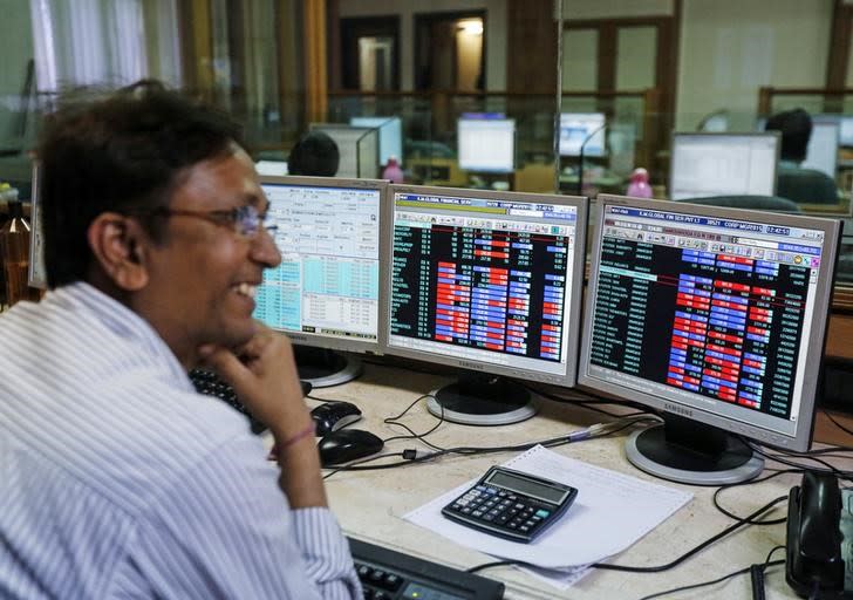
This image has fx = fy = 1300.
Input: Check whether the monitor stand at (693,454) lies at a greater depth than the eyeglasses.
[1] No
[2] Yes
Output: 2
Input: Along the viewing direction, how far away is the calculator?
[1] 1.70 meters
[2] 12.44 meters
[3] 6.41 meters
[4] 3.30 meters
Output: 1
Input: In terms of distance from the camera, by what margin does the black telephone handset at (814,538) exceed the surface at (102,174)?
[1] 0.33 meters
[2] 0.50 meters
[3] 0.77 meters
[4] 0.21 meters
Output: 4
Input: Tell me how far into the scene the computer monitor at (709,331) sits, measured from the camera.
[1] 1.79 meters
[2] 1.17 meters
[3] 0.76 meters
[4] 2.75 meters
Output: 1
